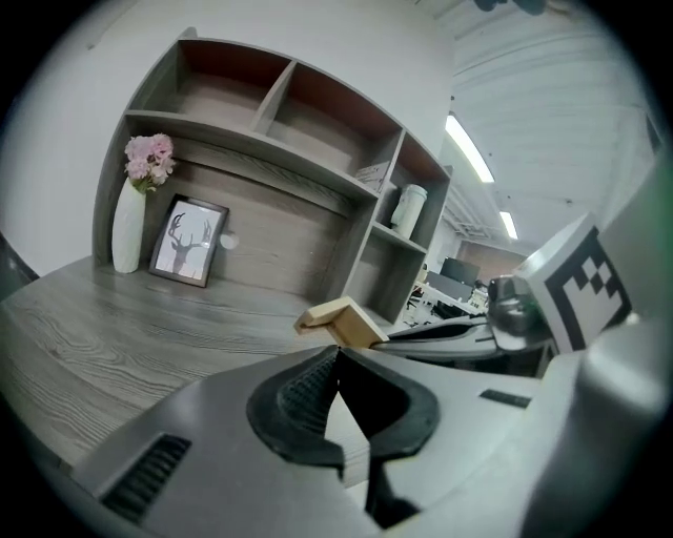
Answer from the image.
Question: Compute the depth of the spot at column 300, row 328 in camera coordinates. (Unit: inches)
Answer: 4.7 in.

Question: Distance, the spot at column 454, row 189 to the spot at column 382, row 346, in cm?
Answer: 375.2 cm.

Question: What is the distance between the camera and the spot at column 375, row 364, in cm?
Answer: 7.5 cm.

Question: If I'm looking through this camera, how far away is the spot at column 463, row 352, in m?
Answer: 0.073 m.

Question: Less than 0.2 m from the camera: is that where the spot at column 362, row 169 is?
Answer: No.

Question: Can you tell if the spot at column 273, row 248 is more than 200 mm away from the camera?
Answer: Yes.

